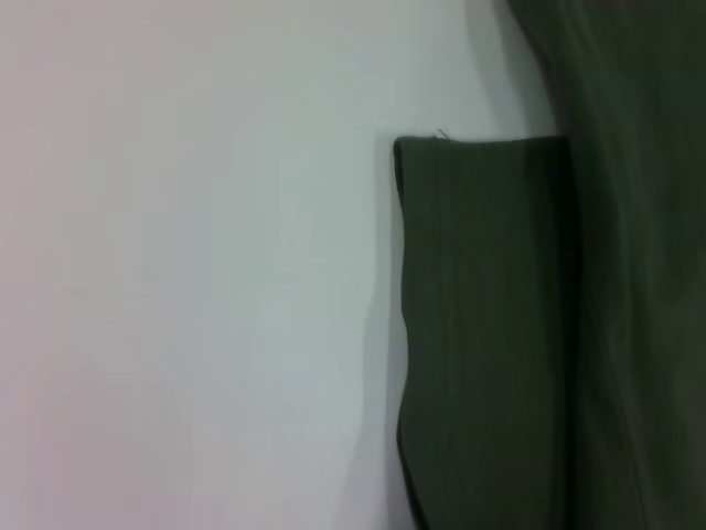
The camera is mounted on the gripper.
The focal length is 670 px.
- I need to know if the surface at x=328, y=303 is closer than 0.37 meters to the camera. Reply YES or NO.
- YES.
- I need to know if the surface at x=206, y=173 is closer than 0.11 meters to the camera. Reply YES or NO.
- NO.
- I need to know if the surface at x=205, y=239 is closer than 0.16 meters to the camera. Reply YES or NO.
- NO.
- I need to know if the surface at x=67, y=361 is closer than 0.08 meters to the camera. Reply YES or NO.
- NO.
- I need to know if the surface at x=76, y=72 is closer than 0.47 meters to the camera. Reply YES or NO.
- YES.
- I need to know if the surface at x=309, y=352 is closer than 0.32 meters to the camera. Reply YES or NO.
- YES.
